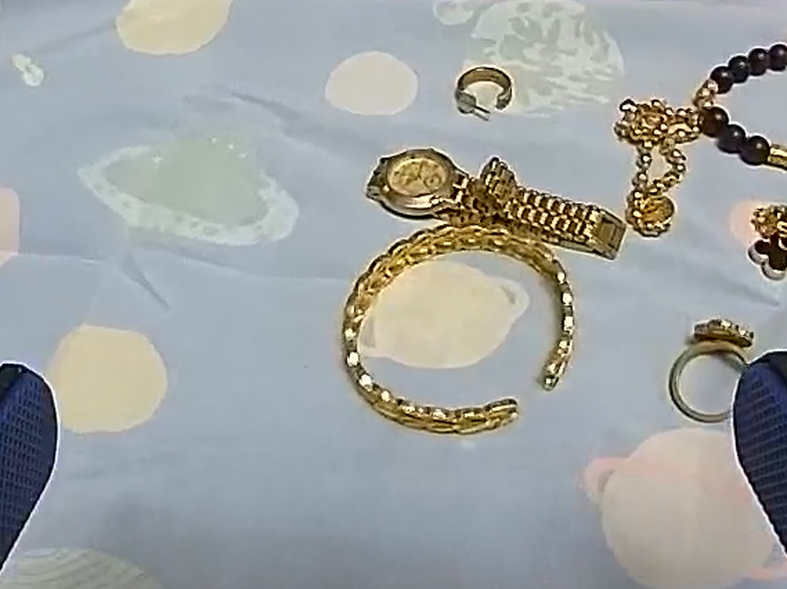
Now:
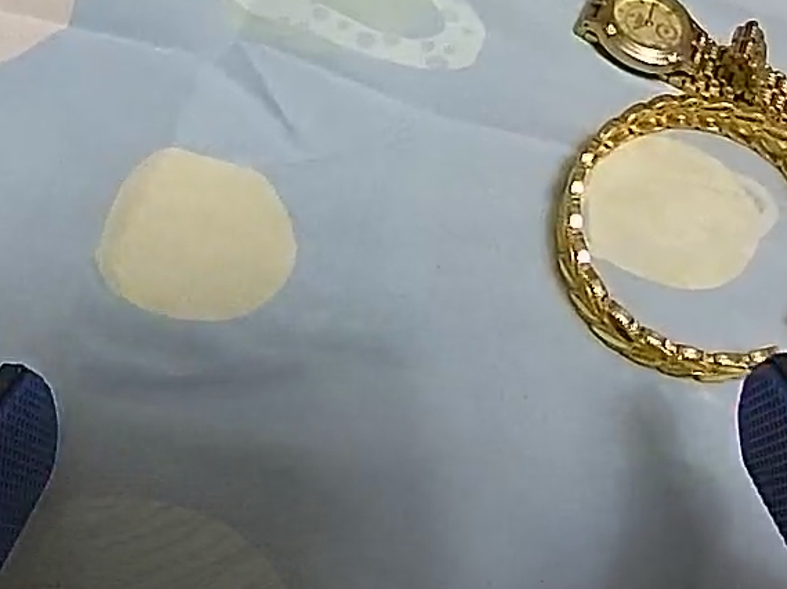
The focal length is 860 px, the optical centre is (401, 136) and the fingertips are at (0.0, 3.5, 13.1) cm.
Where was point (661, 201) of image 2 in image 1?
[430, 307]
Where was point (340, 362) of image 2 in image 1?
[203, 449]
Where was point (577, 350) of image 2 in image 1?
[365, 422]
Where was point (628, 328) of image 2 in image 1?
[392, 403]
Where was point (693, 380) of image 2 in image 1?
[453, 434]
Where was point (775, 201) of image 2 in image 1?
[526, 291]
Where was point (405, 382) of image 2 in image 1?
[247, 457]
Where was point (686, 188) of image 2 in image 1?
[451, 294]
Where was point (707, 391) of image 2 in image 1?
[466, 441]
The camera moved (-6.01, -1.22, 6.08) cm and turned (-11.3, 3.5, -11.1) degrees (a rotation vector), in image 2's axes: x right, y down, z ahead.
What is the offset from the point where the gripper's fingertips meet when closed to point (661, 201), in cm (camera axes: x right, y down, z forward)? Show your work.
Same point in image 1: (430, 307)
Lens distortion: small
Corrected for the turn = (430, 307) rotated by (11.3, -3.5, 11.1) degrees = (361, 134)
Parallax in x = 361 - 661 = -300 px
Pixels from centre = 361 - 401 = -40 px
Depth = (focal length * move right - pixels from centre * move ahead) / parallax = (860 * (-6.01) - (-40) * 6.08) / (-300) = (-5168.6 - (-243.2)) / (-300) = -4925.4 / (-300) = 16.4 cm
Right of the camera ~ 5.1 cm
Down from the camera ~ 1.3 cm
From the fingertips = (right, down, depth) - fingertips = (5.1, 1.3, 16.4) - (0.0, 3.5, 13.1) = (5.1, -2.2, 3.3) cm
Between the fingers? no
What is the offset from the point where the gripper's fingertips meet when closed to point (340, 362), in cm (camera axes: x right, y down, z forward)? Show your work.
Same point in image 1: (203, 449)
Lens distortion: too large to triangulate
Depth ~ 13.7 cm
Right of the camera = (x - centre x) * depth / focal length = (340 - 401) * 13.7 / 860 = -1.0 cm
Down from the camera = (y - centre y) * depth / focal length = (362 - 136) * 13.7 / 860 = 3.6 cm
From the fingertips = (right, down, depth) - fingertips = (-1.0, 3.6, 13.7) - (0.0, 3.5, 13.1) = (-1.0, 0.1, 0.6) cm
Between the fingers? maybe
